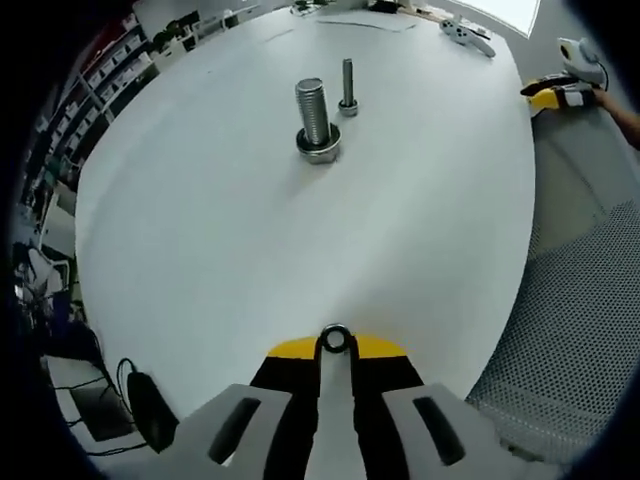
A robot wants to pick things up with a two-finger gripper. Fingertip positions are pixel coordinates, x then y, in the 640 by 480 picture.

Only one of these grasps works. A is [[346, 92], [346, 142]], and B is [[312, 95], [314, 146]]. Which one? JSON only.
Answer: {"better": "B", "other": "slips"}

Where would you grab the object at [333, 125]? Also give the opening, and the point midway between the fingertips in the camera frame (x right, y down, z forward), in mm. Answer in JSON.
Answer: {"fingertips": [[287, 123], [343, 114]], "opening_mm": 41, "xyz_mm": [-11, -89, 131]}

